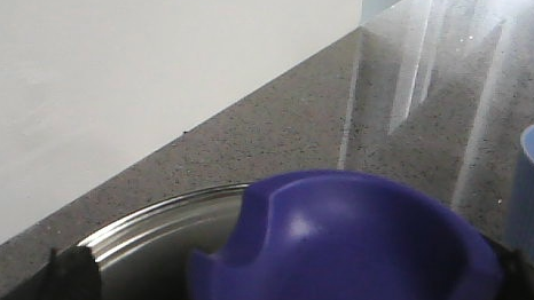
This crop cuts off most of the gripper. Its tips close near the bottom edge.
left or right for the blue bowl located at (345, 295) right
